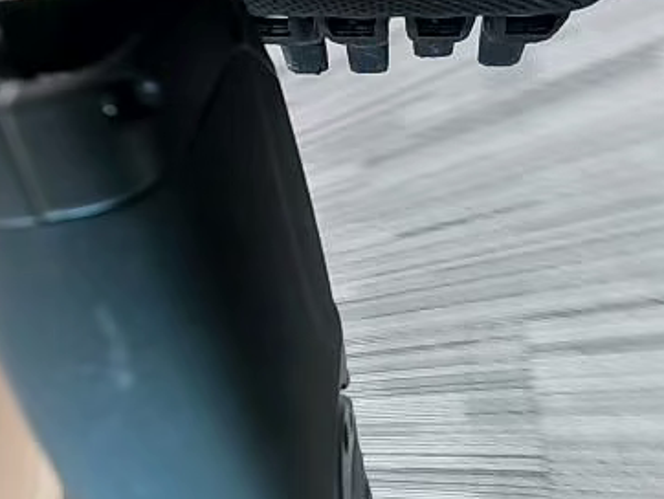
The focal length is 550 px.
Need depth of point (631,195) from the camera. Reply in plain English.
About 22.1 in from the camera.
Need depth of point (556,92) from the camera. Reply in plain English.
About 24.7 in from the camera.
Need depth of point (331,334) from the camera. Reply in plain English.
About 3.4 in from the camera.
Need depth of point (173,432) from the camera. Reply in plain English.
About 2.7 in from the camera.
